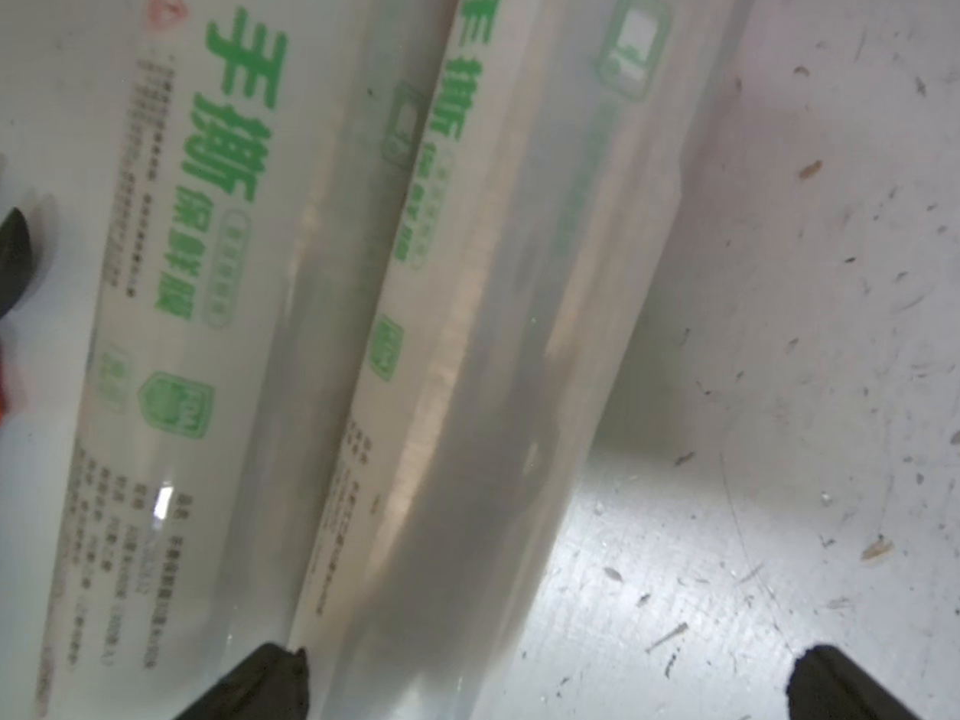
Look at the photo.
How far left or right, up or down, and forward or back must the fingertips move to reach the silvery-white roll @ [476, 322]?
1.2cm left, 5.9cm up, 1.5cm forward
